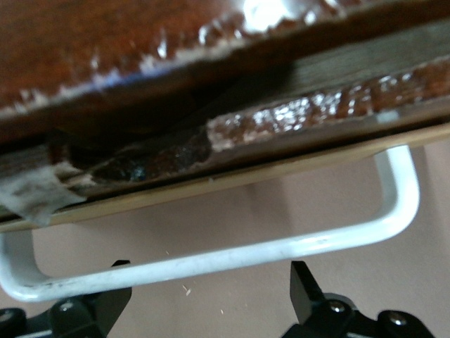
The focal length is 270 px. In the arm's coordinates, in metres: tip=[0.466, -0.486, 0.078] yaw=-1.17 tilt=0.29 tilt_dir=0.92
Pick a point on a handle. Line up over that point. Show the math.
Handle: at (22, 279)
Going straight down, the gripper lands at: (230, 255)
Offset right in the image ≈ -0.071 m
Offset up in the image ≈ 0.009 m, after correcting for the viewing angle (in raw pixels, the point is below the landing spot)
Image right, in the arm's axes = (cos(yaw), sin(yaw)) = (cos(-1.17), sin(-1.17)) = (0.390, -0.921)
Image up, in the arm's axes = (-sin(yaw), cos(yaw)) = (0.921, 0.390)
Move = offset right × image right + offset up × image up = -0.071 × (0.390, -0.921) + 0.009 × (0.921, 0.390) = (-0.019, 0.069) m
Target = tip + move = (0.466, -0.486) + (-0.019, 0.069) = (0.447, -0.417) m
Distance to move = √((-0.019)² + 0.069²) = 0.072 m
Already lined up (within 0.02 m)? 0.072 ≥ 0.02, so no
